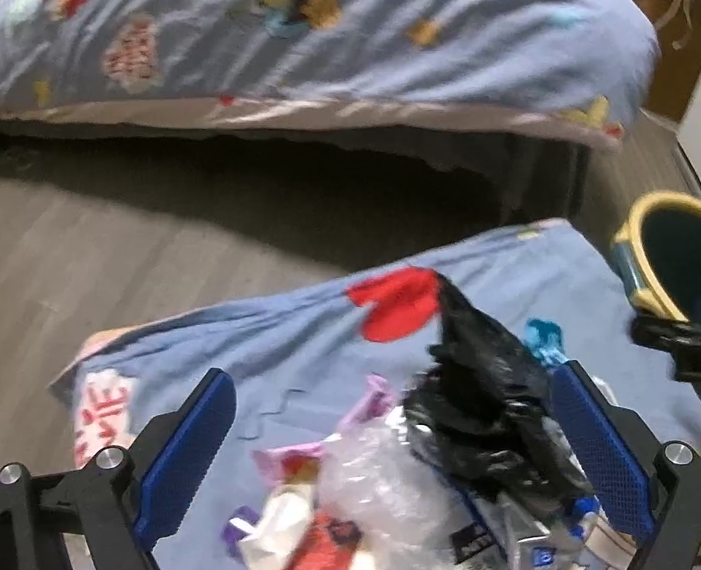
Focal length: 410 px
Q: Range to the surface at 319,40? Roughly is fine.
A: Somewhere near 0.49 m.
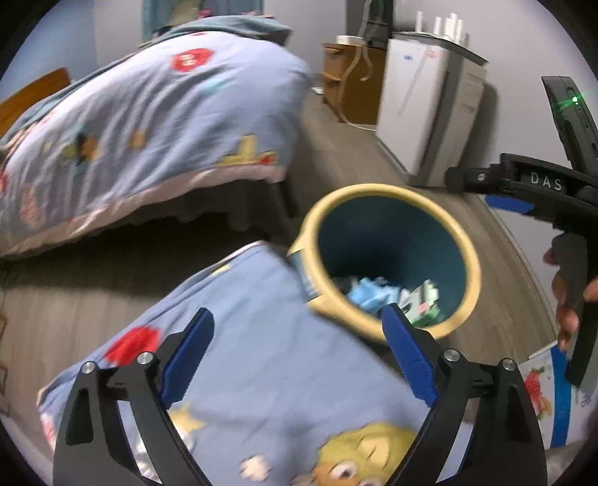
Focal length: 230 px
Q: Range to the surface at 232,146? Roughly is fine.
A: Somewhere near 0.26 m.
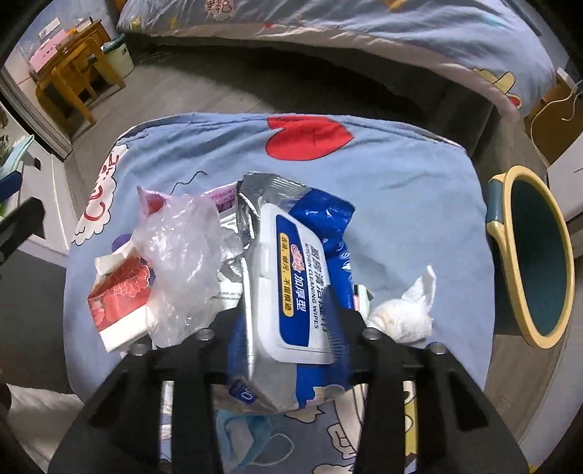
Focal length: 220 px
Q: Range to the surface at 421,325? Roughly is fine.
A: Somewhere near 0.14 m.
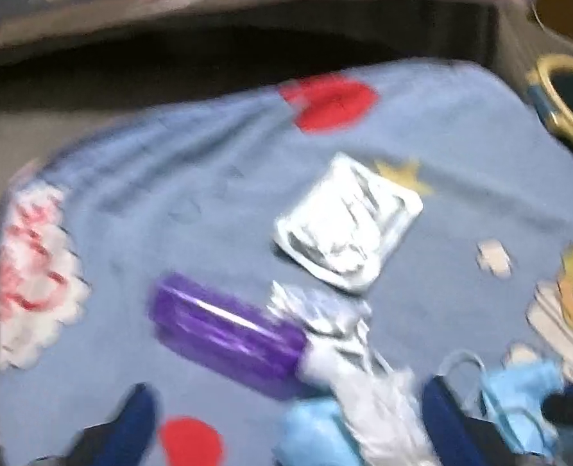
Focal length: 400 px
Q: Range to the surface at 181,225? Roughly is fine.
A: Somewhere near 0.27 m.
